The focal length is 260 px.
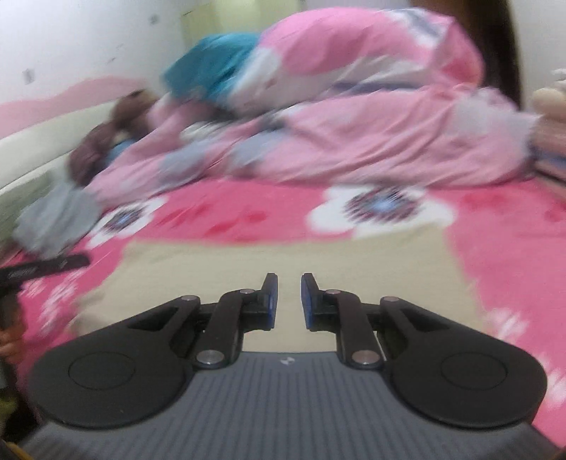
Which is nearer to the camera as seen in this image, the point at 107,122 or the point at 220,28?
the point at 107,122

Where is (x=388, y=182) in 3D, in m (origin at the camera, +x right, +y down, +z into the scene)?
(0.197, -0.070, 0.487)

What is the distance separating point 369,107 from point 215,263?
19.11 inches

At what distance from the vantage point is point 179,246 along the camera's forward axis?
0.35 metres

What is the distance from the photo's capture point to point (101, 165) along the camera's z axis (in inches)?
34.48

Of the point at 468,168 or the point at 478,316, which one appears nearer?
the point at 478,316

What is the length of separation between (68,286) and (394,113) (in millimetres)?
745

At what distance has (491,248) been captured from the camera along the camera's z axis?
0.27m

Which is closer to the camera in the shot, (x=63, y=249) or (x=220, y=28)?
(x=63, y=249)

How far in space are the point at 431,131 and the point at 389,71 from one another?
0.21m

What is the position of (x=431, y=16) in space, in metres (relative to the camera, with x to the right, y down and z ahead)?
(0.437, -0.618, 0.538)

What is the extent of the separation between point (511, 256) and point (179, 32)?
8.568 feet

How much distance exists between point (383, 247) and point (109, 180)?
2.536ft

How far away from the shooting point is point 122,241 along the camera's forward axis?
0.48 m

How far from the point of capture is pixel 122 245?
0.46 m

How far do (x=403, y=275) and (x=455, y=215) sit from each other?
19.8 cm

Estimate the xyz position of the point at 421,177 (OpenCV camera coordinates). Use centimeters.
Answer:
(25.8, -8.0, 46.0)

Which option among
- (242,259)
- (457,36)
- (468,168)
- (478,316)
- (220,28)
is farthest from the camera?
(220,28)

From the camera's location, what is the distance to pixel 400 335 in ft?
0.21

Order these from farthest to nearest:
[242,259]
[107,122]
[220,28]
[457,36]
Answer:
[220,28] → [107,122] → [457,36] → [242,259]

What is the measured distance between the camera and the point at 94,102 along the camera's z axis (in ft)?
3.42

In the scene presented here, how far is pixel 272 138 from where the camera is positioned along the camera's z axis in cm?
67.1

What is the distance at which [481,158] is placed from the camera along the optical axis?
1.407 ft
